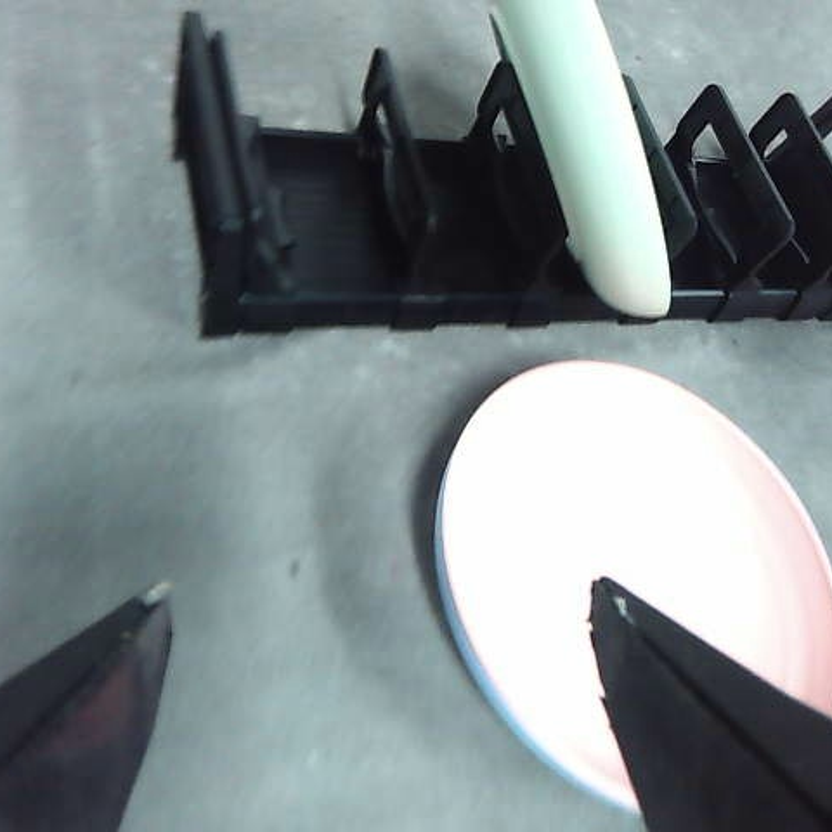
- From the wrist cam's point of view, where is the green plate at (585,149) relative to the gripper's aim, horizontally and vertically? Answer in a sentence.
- The alignment correction needed for the green plate at (585,149) in the gripper frame is 74 millimetres right and 61 millimetres up.
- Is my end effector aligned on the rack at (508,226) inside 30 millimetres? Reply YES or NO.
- NO.
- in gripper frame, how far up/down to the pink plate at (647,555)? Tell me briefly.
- You'd move 123 millimetres down.
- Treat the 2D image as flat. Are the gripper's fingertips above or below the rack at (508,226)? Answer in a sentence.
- The gripper's fingertips appear below the rack at (508,226) in the 2D image.
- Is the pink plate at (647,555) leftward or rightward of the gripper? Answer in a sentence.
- To line up with the pink plate at (647,555), the gripper must shift right.
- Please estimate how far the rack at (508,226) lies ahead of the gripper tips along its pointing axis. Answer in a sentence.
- The approach depth from the fingertips to the rack at (508,226) is about 311 millimetres.
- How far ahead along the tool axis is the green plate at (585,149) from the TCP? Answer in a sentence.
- The along-axis distance from the fingertips to the green plate at (585,149) works out to 203 millimetres.
